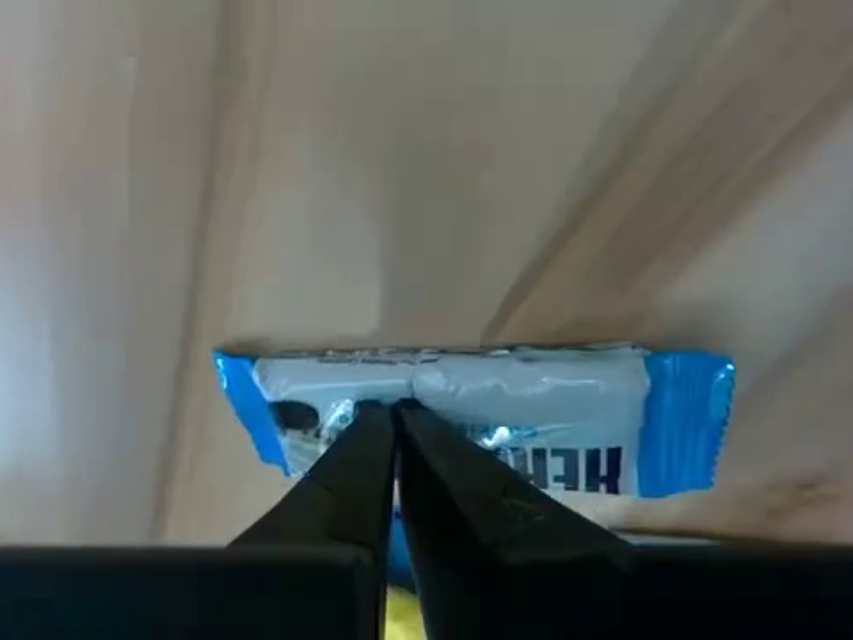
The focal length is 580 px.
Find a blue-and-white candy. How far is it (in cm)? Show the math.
Location: (480, 400)
Edges: (225, 396), (727, 426)
Span in the image = sqrt((727 - 225)^2 + (426 - 396)^2) = 503 px
Real span ≈ 9.3 cm
Depth = focal length * real span / span in the image = 580 * 9.3 / 503 = 10.7 cm
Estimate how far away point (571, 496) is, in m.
0.114
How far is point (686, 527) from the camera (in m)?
0.119
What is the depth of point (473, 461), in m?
0.079
